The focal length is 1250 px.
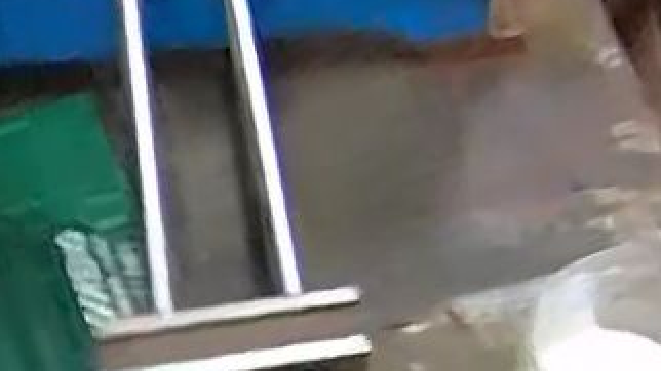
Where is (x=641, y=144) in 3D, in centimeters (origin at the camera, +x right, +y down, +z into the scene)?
(16.3, -2.2, 65.2)

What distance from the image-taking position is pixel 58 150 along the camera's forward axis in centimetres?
64.0

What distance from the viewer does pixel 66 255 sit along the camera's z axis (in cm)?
60.1

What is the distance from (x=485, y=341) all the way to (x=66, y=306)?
0.195 m

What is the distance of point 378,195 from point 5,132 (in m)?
0.209

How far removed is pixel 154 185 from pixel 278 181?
50mm

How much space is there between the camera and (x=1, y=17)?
1.980 ft

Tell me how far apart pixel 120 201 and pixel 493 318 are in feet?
0.625

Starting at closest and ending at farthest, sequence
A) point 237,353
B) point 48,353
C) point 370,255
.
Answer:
point 237,353 → point 48,353 → point 370,255

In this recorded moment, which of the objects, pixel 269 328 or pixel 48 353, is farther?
pixel 48 353

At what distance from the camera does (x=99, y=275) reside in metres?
0.595

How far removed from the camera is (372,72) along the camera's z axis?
726mm

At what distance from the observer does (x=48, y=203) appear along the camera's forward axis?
62.3cm

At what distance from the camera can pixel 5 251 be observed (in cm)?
60.5

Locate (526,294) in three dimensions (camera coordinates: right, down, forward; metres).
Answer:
(0.088, 0.049, 0.557)

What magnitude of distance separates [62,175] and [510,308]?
23.4cm

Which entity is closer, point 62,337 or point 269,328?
point 269,328

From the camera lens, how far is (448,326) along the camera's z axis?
0.584 m

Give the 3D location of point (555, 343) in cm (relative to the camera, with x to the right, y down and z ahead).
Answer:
(9.9, 6.9, 54.4)

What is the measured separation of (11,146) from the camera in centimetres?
64.3

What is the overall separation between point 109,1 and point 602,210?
255mm

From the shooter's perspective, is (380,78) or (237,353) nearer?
(237,353)

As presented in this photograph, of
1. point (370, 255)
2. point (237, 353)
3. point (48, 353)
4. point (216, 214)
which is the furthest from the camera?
point (370, 255)
